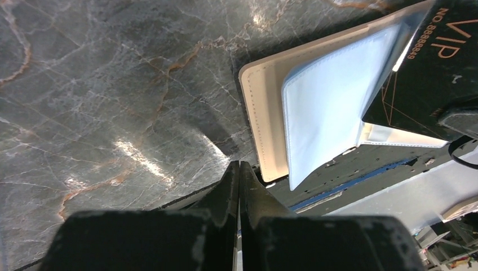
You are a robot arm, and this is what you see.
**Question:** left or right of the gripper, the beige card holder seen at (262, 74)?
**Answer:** For the beige card holder seen at (262, 74), it's right.

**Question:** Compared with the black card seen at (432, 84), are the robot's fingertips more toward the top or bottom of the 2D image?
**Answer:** The robot's fingertips are nearer the bottom of the 2D image than the black card seen at (432, 84).

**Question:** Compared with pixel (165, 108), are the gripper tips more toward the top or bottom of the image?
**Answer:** The gripper tips are closer to the bottom edge than pixel (165, 108).

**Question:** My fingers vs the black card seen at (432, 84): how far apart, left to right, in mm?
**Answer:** Looks like 96mm to the right.

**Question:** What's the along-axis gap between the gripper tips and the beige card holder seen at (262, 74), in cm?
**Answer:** Estimated 0.9cm.

